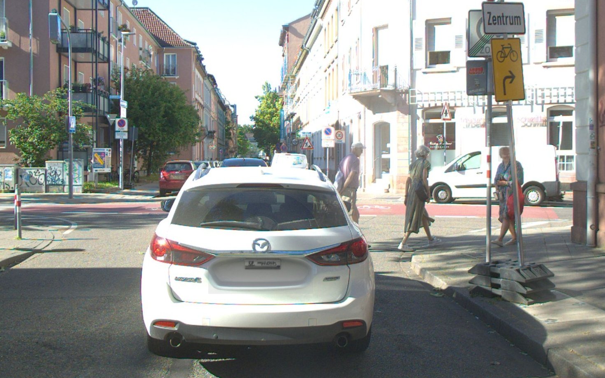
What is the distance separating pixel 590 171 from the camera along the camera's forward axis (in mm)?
10253

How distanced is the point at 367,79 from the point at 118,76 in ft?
65.1

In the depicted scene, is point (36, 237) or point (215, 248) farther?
point (36, 237)

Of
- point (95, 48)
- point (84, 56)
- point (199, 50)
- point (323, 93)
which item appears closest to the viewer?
point (95, 48)

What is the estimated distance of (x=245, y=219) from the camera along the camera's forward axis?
14.8ft

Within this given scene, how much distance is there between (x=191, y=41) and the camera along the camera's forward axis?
237 feet

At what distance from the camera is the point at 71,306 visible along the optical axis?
708cm

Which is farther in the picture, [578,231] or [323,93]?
[323,93]

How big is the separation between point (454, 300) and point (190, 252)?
4.02 metres

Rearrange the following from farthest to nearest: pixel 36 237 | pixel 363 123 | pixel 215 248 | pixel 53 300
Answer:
pixel 363 123, pixel 36 237, pixel 53 300, pixel 215 248

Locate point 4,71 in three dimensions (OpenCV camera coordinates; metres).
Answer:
(-14.26, -5.36, 31.30)

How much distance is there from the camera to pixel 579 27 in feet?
34.3

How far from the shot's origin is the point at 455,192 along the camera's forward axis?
75.6 ft

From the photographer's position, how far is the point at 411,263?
404 inches

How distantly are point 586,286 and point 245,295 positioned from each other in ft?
14.7

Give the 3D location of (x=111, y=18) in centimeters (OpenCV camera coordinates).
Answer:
(-1331, -1129, 4552)

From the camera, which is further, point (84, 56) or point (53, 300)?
point (84, 56)

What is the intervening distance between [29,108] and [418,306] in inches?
968

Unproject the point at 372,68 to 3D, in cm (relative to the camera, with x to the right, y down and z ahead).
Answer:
(313, -519, 2989)

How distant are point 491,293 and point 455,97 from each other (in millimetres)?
21711

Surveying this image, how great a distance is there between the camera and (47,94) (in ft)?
104

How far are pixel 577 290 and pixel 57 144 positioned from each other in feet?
88.2

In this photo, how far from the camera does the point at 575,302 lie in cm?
666
